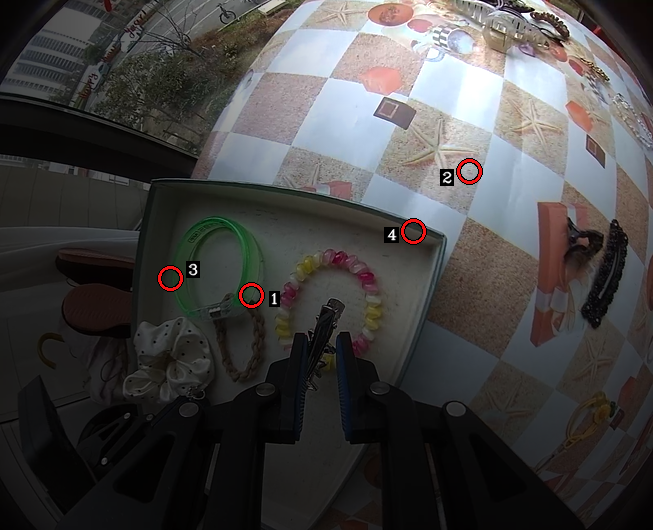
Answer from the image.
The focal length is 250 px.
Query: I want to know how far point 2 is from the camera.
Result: 126mm
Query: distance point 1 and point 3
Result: 101mm
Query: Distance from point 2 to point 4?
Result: 66mm
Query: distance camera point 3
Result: 200mm
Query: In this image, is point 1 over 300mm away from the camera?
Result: no
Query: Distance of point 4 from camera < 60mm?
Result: no
